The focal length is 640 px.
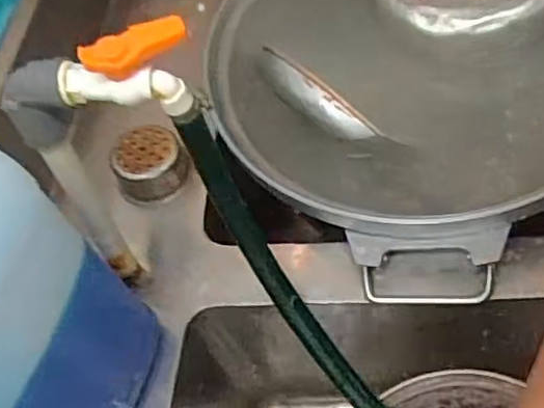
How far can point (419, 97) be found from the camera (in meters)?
0.64

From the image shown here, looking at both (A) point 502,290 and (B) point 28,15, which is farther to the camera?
(B) point 28,15

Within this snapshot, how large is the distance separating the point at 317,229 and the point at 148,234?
0.17 m

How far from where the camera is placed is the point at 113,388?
1.618ft

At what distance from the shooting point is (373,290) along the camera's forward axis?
0.56 m

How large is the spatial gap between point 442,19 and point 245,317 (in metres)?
0.35

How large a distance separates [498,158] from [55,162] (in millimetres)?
372

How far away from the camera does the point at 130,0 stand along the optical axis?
85.9 centimetres

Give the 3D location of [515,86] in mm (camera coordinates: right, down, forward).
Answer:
(241, -116, 608)

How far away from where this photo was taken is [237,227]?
520 mm

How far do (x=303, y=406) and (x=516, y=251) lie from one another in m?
0.38

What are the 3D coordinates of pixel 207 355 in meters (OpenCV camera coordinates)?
(-0.058, 0.141, 0.625)

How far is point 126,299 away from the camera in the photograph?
0.52 metres

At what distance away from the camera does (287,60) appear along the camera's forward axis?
63.6cm

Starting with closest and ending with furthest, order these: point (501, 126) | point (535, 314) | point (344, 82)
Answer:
point (535, 314) < point (501, 126) < point (344, 82)

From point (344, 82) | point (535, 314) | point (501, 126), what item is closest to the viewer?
point (535, 314)

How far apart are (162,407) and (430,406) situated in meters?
0.23

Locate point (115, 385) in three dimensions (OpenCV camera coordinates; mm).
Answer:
(-110, 131, 495)

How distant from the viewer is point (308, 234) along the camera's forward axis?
58.7 centimetres

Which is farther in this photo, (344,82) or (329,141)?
(344,82)

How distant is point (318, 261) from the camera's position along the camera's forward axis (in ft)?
1.95

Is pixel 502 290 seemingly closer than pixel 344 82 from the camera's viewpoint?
Yes

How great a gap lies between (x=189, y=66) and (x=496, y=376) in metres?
0.49
